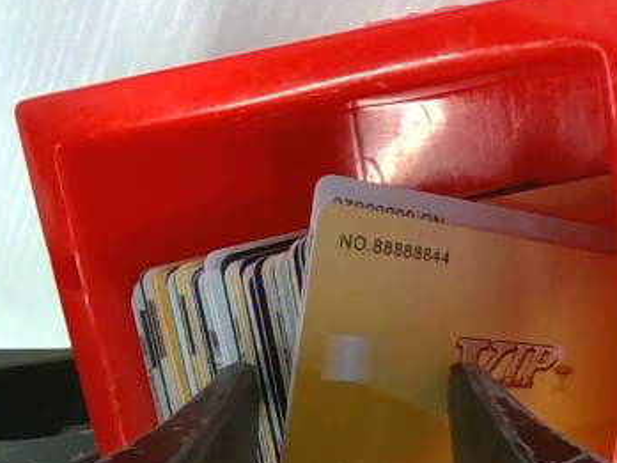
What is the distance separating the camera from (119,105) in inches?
5.91

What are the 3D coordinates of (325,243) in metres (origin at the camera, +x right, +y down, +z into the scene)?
(0.003, 0.002, 0.131)

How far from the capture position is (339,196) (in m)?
0.13

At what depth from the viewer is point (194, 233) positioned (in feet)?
0.57

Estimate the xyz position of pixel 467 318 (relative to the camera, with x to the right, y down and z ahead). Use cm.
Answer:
(2.9, 1.6, 13.7)

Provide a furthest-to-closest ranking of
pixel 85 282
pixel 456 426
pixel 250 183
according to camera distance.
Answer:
pixel 250 183 > pixel 85 282 > pixel 456 426

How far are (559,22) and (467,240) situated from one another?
0.130 ft

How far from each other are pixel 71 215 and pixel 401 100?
0.09m

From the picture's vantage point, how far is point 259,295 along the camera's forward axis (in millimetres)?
147

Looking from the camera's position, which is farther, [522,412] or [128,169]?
[128,169]

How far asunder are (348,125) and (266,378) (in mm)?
82

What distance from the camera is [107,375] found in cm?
16.3

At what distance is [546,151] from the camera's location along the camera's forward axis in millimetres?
186

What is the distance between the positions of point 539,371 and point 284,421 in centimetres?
4.9

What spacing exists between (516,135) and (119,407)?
11.3 centimetres

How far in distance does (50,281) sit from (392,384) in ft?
0.54

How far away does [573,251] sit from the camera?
142 mm

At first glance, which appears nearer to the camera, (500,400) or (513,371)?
(500,400)

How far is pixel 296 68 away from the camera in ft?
0.46

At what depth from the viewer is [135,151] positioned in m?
0.16

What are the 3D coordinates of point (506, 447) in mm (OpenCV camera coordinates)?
(25, 28, 94)

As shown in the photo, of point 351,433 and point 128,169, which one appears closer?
point 351,433

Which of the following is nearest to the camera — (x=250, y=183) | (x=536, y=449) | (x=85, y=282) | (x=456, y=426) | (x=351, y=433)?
(x=536, y=449)
